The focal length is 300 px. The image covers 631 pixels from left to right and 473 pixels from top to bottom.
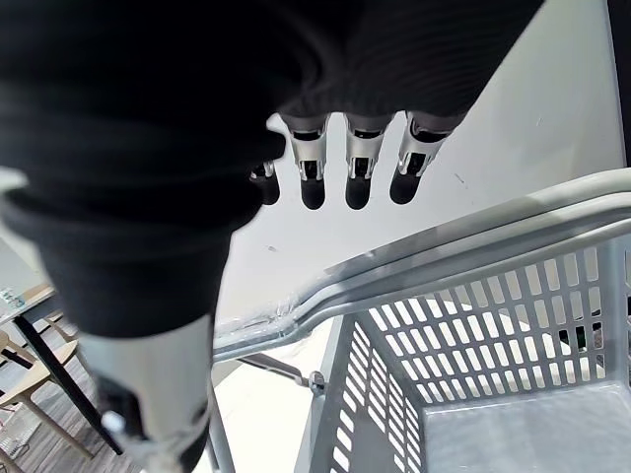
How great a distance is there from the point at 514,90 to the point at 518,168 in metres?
0.138

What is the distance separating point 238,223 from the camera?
0.063 m

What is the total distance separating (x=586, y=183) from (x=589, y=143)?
1.890ft

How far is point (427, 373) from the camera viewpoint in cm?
33.6

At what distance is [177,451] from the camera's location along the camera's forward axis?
8.8cm

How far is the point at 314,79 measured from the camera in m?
0.063

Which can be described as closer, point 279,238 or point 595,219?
point 595,219

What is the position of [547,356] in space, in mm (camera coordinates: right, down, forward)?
(233, 105, 287)

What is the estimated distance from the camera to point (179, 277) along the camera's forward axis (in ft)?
0.200

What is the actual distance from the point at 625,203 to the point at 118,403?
17.1cm

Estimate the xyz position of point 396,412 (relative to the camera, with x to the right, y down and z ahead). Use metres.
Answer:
(0.090, 0.165, 0.299)

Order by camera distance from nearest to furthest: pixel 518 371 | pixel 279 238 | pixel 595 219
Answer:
pixel 595 219 → pixel 518 371 → pixel 279 238

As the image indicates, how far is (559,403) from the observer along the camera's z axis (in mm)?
285

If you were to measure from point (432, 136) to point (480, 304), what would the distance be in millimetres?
224

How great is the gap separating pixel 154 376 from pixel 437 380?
1.083ft

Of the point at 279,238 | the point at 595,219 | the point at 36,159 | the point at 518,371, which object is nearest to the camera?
the point at 36,159

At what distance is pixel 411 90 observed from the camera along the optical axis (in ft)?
0.239

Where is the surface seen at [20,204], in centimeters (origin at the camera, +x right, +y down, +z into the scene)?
(-4.9, -0.7, 5.0)

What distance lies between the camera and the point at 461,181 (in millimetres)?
575

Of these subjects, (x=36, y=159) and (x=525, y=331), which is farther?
(x=525, y=331)

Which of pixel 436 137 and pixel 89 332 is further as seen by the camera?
pixel 436 137

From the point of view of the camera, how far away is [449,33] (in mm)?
58

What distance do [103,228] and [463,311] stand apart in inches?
11.90
